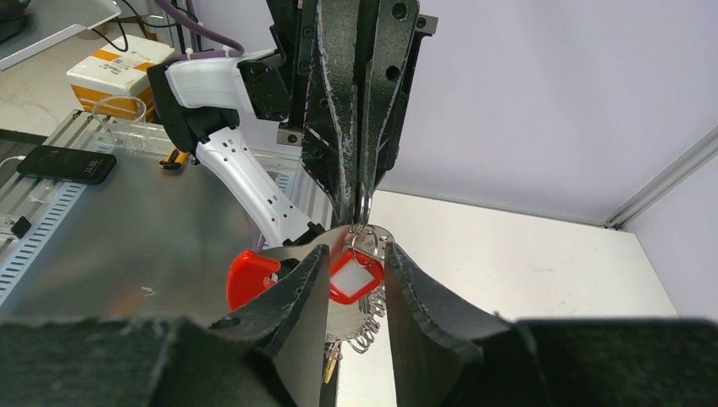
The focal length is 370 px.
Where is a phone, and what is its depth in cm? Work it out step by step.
Location: (53, 163)
Edge pixels: (25, 159), (110, 170)
Size in the image = √((110 − 25)² + (170 − 159)²) = 86 px
Physical size ≈ 15.1 cm
Depth = focal length × physical size / size in the image = 370 × 15.1 / 86 = 65.0 cm
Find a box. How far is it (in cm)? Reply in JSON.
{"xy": [108, 74], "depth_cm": 106.0}
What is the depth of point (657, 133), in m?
0.718
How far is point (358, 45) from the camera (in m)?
0.198
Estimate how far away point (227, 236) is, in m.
0.666
